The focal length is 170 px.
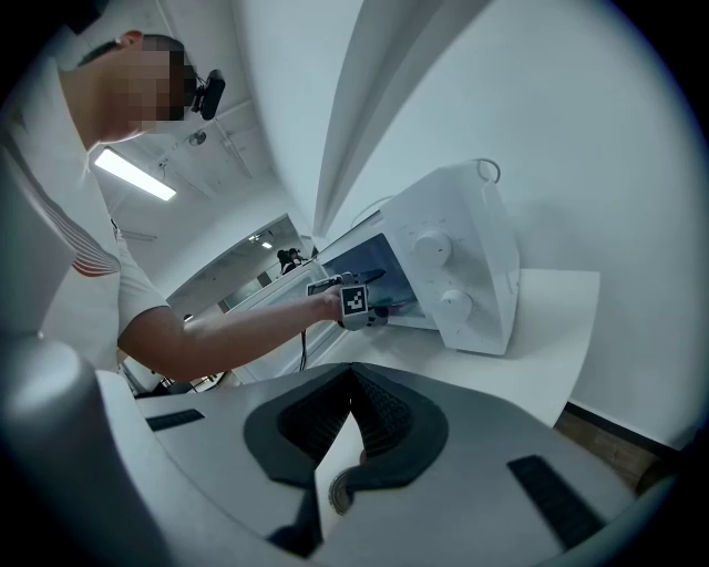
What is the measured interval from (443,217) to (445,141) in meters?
0.464

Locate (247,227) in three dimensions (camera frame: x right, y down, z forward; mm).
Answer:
(-1963, -997, 2760)

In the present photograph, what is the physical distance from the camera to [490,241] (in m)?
0.131

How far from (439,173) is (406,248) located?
98mm

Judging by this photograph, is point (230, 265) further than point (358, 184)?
Yes

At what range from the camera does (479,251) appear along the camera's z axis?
14.3 centimetres

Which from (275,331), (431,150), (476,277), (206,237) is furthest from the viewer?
(206,237)

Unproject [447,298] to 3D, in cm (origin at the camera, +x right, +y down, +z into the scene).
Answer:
(11.2, 2.1, 18.2)

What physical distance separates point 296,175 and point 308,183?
13.37 inches

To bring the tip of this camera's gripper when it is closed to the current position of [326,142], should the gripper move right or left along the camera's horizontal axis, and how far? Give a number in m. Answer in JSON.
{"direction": "left", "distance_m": 0.120}

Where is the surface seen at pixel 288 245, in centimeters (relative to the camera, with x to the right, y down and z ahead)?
(-188.4, -104.8, 470.2)

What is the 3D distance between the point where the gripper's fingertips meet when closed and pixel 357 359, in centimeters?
30.4

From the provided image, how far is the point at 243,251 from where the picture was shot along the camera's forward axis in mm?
4361

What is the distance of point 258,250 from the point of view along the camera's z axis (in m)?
4.480

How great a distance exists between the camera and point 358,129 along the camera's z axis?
638mm

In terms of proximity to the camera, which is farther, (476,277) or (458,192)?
(476,277)

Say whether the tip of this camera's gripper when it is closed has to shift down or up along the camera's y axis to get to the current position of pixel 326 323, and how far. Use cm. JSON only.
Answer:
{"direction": "down", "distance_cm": 7.8}

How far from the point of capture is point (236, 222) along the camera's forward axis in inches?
106.02

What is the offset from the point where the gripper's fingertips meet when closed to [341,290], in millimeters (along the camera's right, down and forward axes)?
(-11, -37, 169)

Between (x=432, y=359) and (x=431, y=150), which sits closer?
(x=432, y=359)

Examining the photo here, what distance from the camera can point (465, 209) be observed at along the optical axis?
0.433ft

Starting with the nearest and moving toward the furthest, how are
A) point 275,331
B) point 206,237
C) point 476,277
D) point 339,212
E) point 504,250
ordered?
point 504,250 → point 476,277 → point 275,331 → point 339,212 → point 206,237

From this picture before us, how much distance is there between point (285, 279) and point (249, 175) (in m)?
3.444

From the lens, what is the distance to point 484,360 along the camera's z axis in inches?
7.71

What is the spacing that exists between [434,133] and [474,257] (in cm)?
51.3

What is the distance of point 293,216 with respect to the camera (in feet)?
9.750

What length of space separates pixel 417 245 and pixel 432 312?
0.381ft
